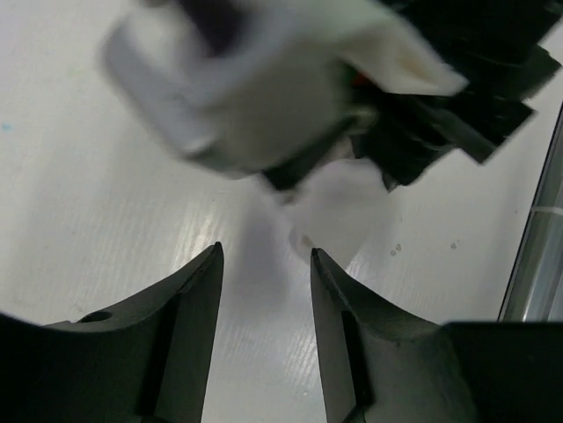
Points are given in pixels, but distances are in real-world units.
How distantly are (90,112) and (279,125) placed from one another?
8.18 inches

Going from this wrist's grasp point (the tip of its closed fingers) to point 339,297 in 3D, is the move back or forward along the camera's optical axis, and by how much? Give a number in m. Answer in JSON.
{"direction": "back", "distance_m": 0.058}

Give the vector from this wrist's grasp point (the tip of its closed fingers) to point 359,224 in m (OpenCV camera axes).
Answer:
(0.059, -0.011, 0.084)

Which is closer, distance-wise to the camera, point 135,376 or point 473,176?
point 135,376

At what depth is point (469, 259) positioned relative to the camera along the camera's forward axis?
237 millimetres

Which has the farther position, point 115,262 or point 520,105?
point 115,262

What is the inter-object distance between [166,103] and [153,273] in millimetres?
185

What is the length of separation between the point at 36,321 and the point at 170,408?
19.4 centimetres

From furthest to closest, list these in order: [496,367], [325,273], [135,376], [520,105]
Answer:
1. [325,273]
2. [520,105]
3. [135,376]
4. [496,367]

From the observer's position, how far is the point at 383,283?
0.233 meters

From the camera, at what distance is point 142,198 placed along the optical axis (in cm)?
22.6

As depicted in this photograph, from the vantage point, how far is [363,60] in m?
0.067

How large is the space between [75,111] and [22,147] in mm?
41

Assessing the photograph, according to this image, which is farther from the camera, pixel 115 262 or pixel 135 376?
pixel 115 262

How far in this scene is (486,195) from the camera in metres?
0.238

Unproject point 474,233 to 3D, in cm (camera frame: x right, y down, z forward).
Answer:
(13.5, 1.3, 23.7)

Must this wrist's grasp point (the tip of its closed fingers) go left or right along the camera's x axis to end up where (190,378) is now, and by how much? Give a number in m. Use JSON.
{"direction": "left", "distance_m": 0.020}

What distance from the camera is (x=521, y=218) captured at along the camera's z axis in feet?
0.785

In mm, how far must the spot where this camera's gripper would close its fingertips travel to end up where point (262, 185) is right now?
89

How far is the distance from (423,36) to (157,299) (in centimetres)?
10.1

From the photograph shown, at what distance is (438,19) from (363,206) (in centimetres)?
14.6

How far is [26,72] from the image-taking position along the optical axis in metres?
0.222

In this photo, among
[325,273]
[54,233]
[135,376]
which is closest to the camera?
[135,376]

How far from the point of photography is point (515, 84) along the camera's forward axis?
0.099m

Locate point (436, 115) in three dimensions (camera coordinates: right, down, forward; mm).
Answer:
(43, -27, 95)

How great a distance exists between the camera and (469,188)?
0.237m

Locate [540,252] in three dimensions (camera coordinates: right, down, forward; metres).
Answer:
(0.182, 0.027, 0.238)
